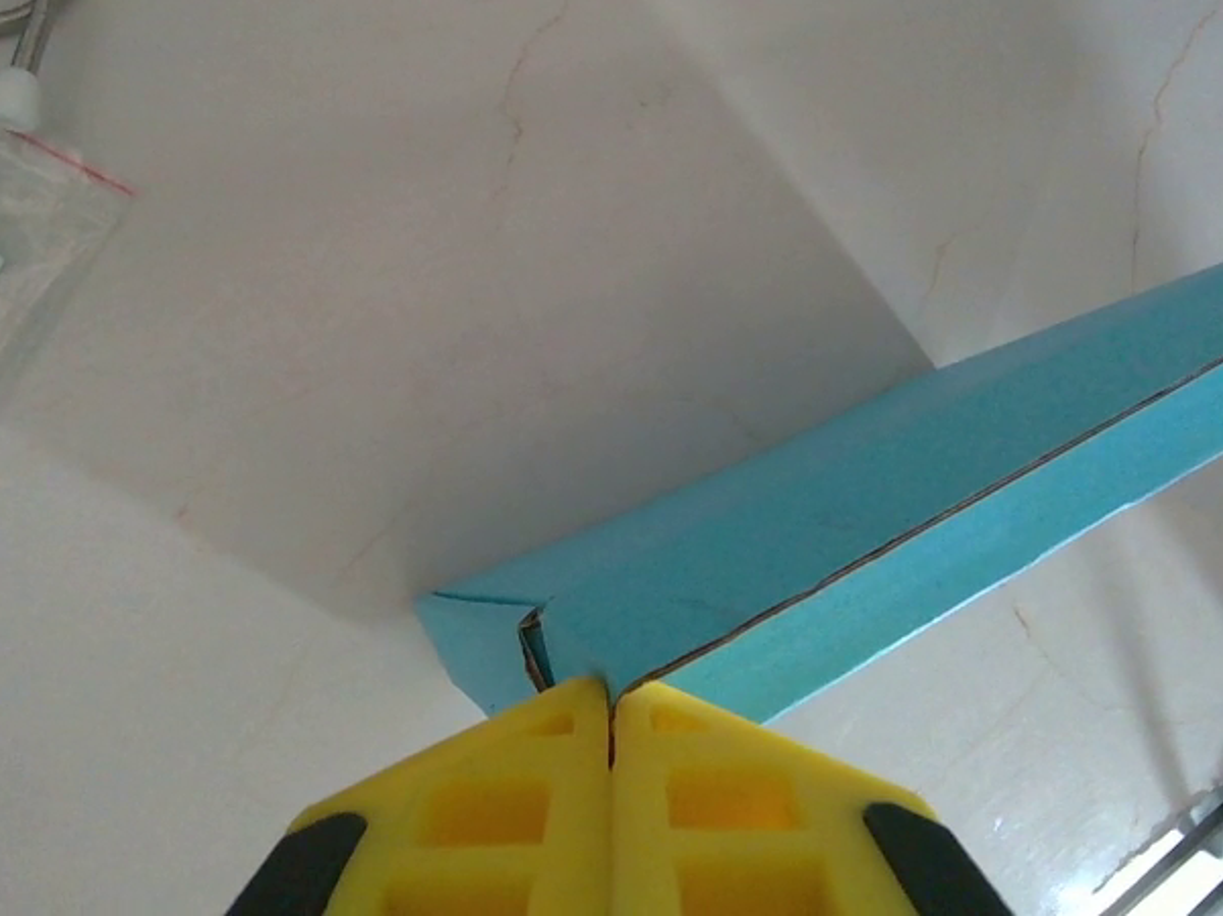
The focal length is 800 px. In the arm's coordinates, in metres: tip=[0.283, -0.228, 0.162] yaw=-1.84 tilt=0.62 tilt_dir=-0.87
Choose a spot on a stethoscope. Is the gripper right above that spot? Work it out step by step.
Stethoscope: pixel (11, 100)
Going straight down, the gripper lands at: (553, 676)
Gap right in the image ~ -0.098 m
Gap up in the image ~ 0.119 m
Image right, in the arm's axes = (cos(yaw), sin(yaw)) = (cos(-1.84), sin(-1.84)) = (-0.266, -0.964)
Image up, in the arm's axes = (-sin(yaw), cos(yaw)) = (0.964, -0.266)
Move = gap right * image right + gap up * image up = -0.098 * (-0.266, -0.964) + 0.119 * (0.964, -0.266) = (0.141, 0.063) m
New position = tip + move = (0.283, -0.228) + (0.141, 0.063) = (0.424, -0.165) m
Distance to move = sqrt(0.141**2 + 0.063**2) = 0.154 m
Lined up (within 0.02 m)? 0.154 >= 0.02, so no
